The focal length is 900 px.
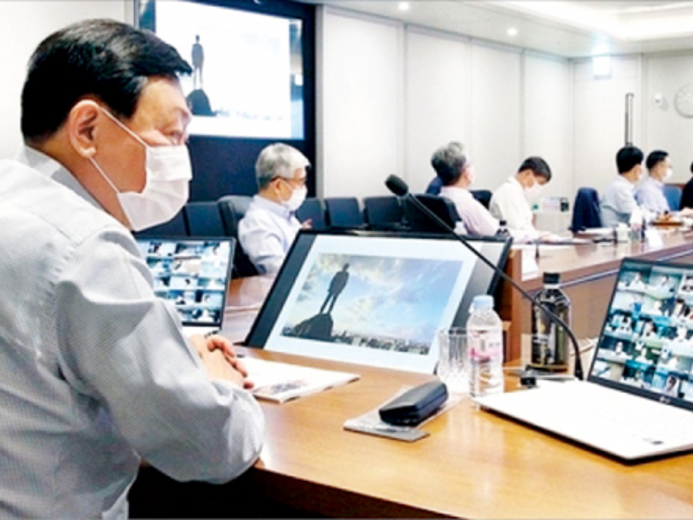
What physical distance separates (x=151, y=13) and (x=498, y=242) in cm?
465

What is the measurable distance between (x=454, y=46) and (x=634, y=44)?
215 centimetres

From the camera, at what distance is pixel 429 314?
1701 millimetres

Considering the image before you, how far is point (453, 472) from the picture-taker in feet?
3.58

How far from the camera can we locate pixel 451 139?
8.23m

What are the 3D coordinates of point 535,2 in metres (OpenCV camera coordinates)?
(1.64, -2.24, 7.69)

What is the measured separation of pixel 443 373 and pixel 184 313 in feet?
2.55

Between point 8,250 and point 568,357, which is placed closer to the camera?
point 8,250

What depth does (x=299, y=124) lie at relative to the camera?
7.04m

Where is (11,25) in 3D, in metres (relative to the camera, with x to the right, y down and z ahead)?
(-1.81, -1.27, 5.02)

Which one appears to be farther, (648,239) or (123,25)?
(648,239)

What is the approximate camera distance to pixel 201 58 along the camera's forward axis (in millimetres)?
6245

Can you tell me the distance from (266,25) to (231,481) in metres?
5.93

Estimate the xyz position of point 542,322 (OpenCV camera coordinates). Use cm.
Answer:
(37, 12, 165)

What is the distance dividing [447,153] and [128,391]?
4.39 metres

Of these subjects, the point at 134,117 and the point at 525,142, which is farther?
the point at 525,142

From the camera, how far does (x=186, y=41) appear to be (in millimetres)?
6146

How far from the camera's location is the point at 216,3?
6.32m

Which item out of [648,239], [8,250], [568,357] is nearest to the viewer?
[8,250]

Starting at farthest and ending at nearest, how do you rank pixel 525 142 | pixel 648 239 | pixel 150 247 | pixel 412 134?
pixel 525 142, pixel 412 134, pixel 648 239, pixel 150 247

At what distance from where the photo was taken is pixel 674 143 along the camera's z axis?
31.1ft

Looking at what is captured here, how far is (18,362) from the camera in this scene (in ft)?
3.27

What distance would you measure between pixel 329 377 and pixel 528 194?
4758mm
